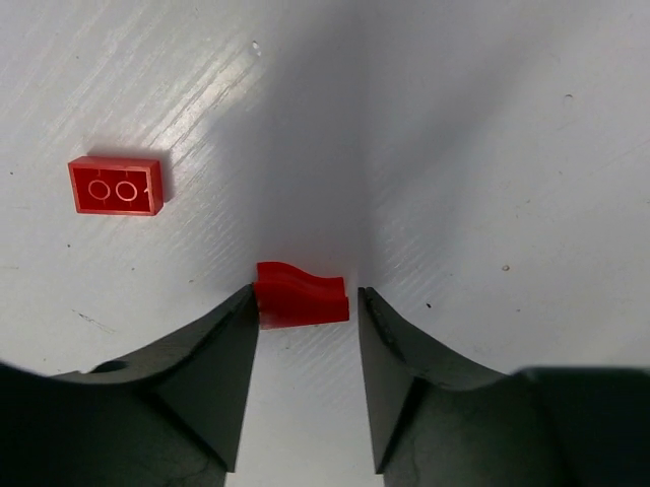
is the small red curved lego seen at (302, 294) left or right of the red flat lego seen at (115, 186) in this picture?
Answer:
right
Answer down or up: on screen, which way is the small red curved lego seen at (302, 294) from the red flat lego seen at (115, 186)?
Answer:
down
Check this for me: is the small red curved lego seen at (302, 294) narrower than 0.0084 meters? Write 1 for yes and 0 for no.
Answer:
0
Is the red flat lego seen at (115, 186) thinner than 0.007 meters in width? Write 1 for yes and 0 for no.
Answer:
0
